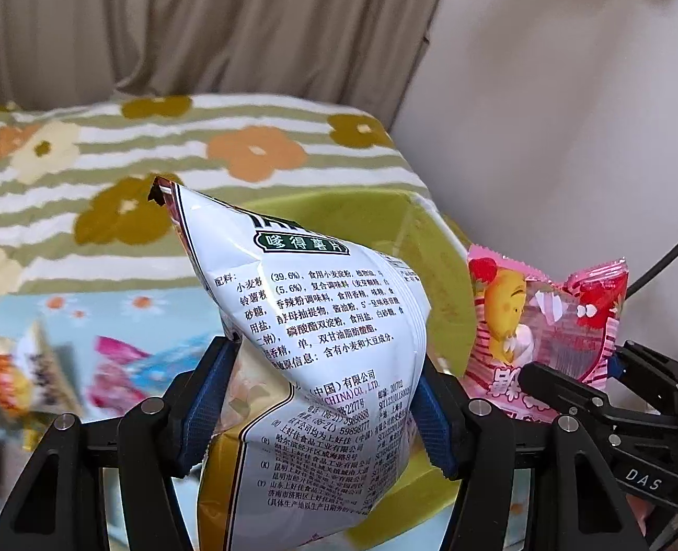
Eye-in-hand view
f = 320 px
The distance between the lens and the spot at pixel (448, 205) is 108.3 cm.
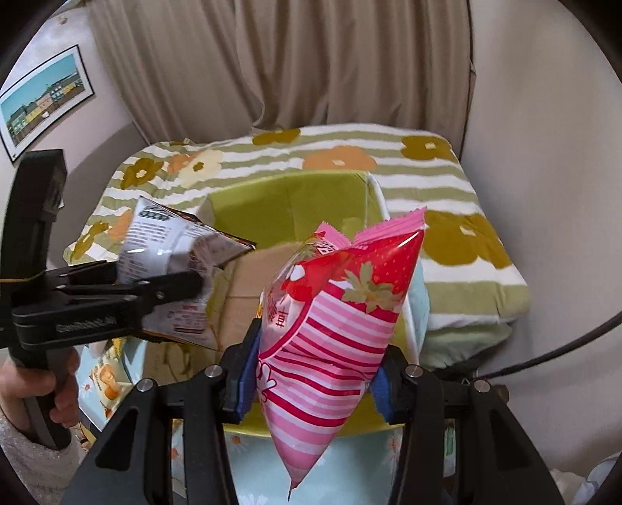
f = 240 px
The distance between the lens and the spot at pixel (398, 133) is 95.8 cm.
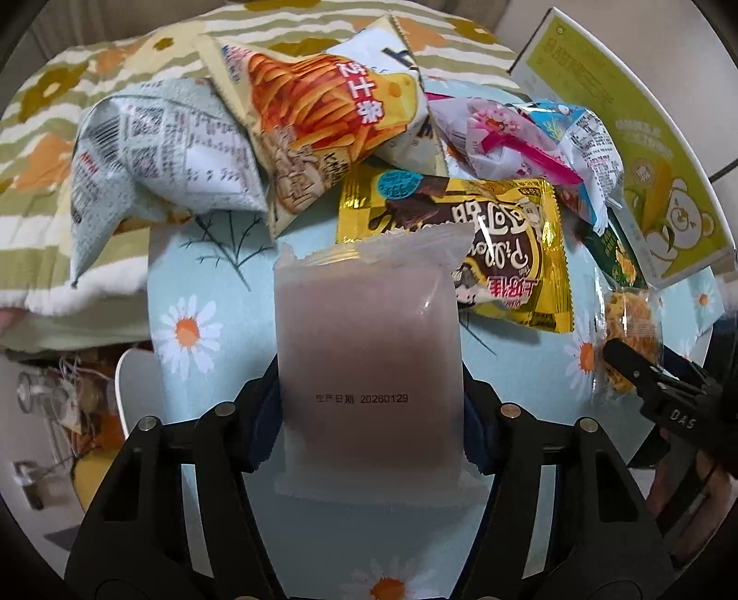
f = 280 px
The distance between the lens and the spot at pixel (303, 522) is 9.5 cm.
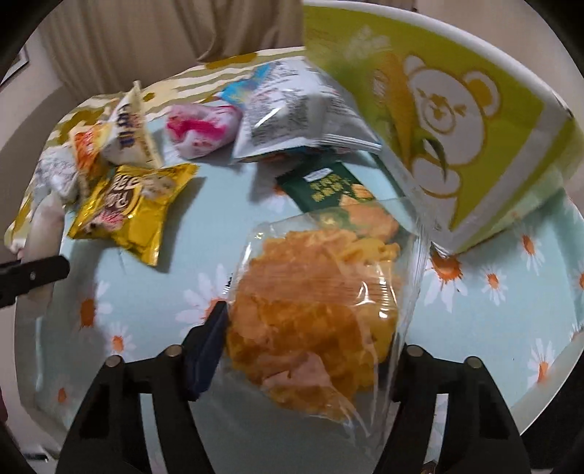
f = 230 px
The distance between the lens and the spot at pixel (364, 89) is 13.1 cm.
